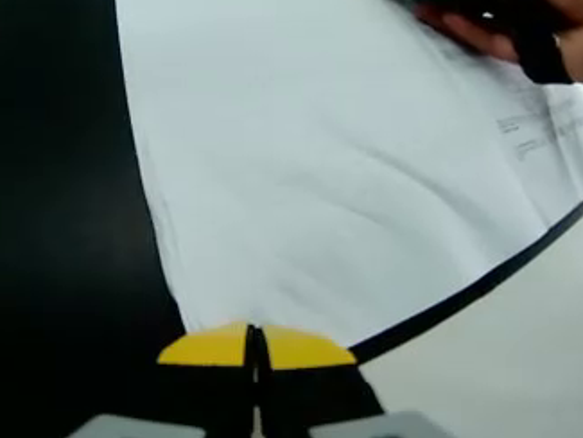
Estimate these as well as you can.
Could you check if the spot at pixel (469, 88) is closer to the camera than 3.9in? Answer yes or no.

no

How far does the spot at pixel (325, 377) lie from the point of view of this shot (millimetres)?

92mm

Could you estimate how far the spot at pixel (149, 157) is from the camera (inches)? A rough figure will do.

6in

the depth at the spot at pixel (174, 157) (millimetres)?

148mm

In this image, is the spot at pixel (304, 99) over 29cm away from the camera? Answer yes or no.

no

